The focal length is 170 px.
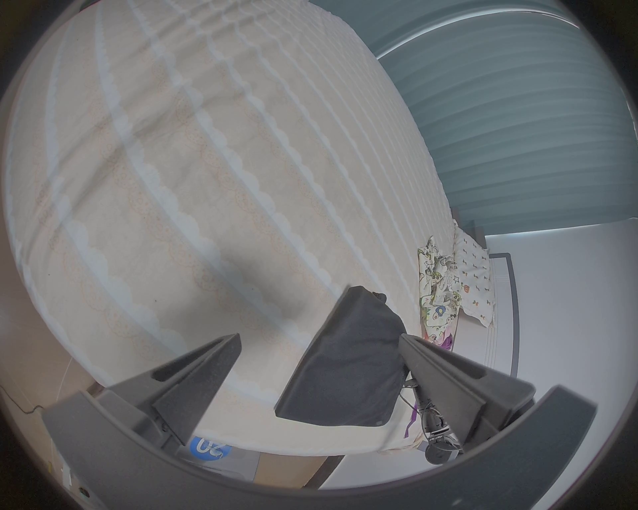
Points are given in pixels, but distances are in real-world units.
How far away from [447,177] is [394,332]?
154.7 cm

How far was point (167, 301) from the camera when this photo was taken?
0.352 ft

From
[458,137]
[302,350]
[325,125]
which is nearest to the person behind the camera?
[302,350]

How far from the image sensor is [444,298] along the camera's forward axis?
45.4cm

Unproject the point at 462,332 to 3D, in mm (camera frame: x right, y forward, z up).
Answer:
(938, 858, -505)

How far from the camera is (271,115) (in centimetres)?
18.1

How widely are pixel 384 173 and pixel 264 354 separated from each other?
41.8 cm

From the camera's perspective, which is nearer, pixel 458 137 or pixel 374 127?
pixel 374 127

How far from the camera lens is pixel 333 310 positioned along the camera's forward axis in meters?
0.225

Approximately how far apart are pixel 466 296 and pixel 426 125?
1.254 metres

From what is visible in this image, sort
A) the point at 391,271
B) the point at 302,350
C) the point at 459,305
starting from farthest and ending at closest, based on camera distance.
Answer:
the point at 459,305 → the point at 391,271 → the point at 302,350

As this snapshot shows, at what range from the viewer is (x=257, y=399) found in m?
0.143

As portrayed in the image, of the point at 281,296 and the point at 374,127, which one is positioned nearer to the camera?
the point at 281,296

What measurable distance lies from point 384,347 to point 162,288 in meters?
0.323

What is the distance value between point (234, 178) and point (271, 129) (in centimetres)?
8.8

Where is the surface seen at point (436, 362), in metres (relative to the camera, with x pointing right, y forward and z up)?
(0.049, 0.056, -0.045)

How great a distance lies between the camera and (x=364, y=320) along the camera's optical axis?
9.22 inches

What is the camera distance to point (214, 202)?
139 millimetres

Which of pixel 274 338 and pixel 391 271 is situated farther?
pixel 391 271

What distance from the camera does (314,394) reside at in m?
0.179

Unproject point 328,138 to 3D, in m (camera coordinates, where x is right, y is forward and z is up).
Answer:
(0.017, 0.249, 0.191)

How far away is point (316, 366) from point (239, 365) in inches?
3.55

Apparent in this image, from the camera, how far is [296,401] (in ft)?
0.533
